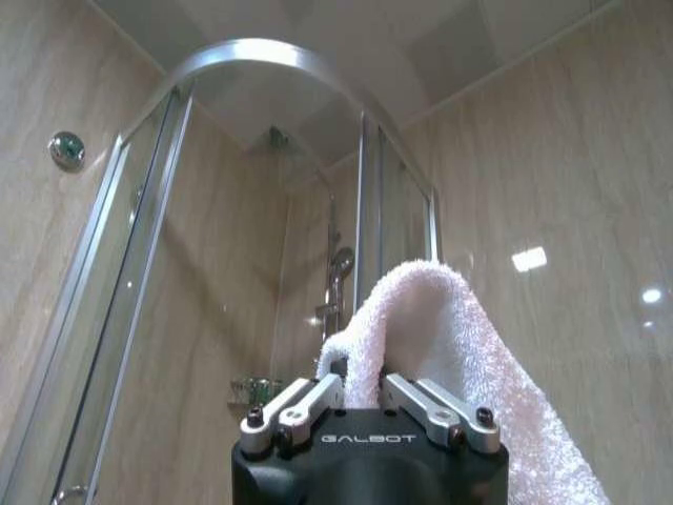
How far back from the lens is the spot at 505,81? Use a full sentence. From the lens, the spot at 505,81 is about 1.37 metres away.
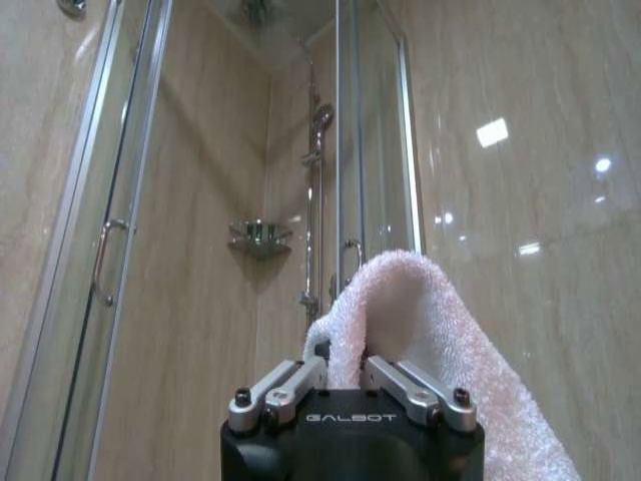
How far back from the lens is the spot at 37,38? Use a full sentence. From the lens, the spot at 37,38 is about 1.11 metres away.
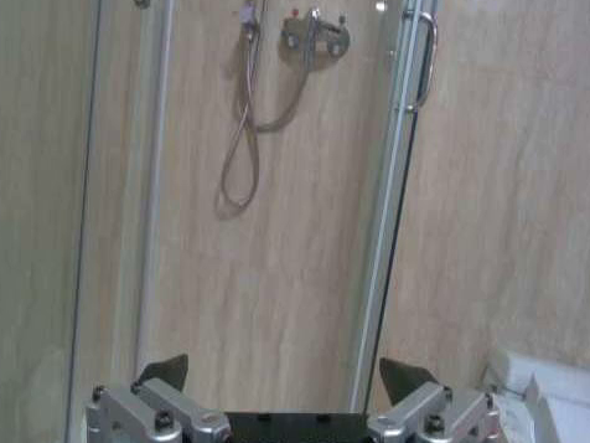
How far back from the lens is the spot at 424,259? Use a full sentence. From the lens, the spot at 424,259 is about 1.33 metres away.
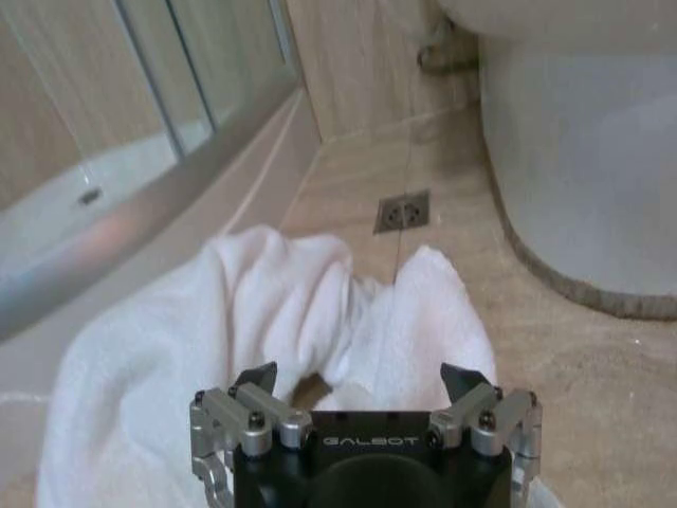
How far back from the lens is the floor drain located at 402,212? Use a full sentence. From the lens, the floor drain located at 402,212 is about 0.66 metres away.
